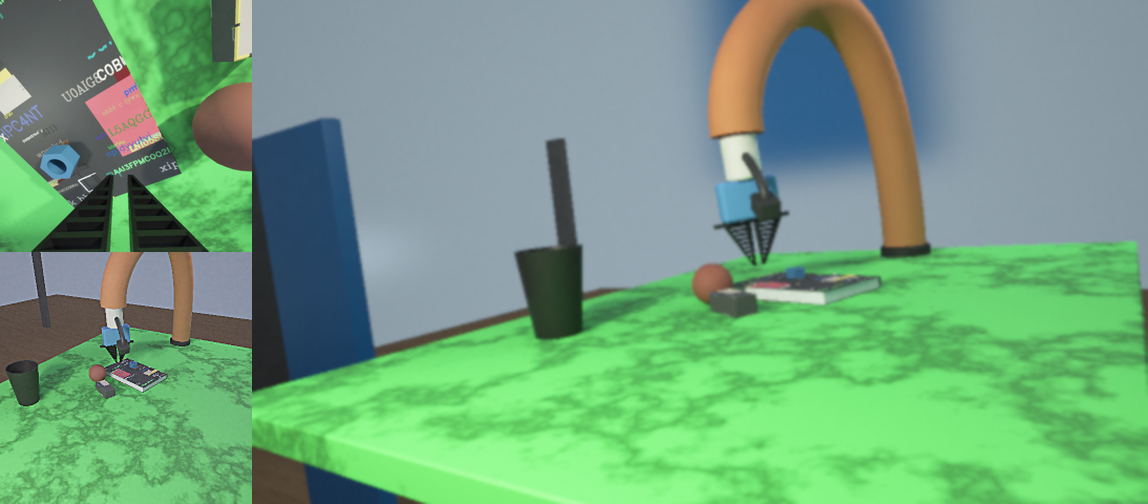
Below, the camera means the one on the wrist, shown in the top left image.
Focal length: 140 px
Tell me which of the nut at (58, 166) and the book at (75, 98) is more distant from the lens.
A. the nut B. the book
A.
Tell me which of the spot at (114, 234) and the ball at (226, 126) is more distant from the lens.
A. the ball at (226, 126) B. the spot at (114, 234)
B.
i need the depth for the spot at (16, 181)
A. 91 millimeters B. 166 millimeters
B.
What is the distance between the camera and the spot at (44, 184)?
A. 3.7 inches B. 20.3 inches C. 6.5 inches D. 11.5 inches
C.
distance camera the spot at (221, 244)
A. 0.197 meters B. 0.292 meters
A.
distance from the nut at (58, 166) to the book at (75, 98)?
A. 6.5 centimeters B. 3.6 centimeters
A.
